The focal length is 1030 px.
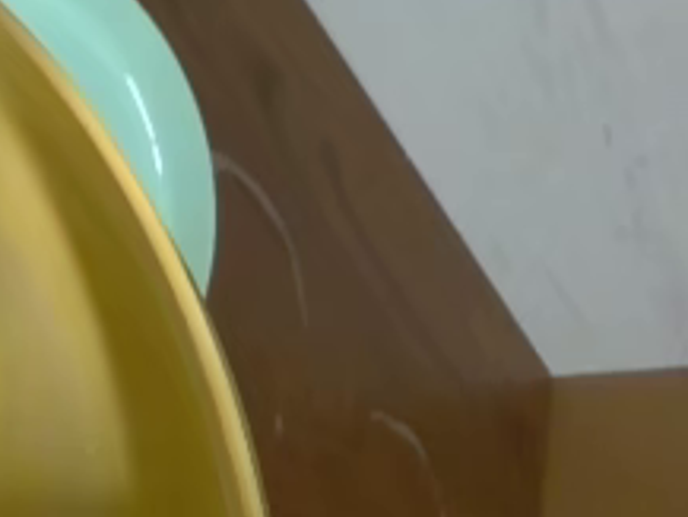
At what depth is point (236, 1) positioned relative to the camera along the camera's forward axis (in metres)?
0.56

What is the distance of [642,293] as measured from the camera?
816 millimetres

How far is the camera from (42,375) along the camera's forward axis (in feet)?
0.34

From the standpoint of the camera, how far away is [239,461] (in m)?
0.10

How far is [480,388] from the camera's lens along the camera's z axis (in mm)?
793

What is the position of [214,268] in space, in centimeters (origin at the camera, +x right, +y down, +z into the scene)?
(-6.5, 0.5, 50.6)

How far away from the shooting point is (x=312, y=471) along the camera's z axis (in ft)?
1.83

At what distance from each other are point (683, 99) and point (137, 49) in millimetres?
377

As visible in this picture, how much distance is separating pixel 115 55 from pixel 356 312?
0.886ft

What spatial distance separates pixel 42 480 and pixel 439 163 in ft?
2.12

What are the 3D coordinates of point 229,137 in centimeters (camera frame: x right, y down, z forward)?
(-6.1, -6.3, 54.0)

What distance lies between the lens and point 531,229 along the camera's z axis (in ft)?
2.56

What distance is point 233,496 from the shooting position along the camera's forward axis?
0.10m

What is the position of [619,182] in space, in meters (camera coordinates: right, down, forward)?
(0.186, -0.052, 0.725)

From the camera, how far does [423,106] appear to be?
696mm

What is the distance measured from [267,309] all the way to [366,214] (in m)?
0.14
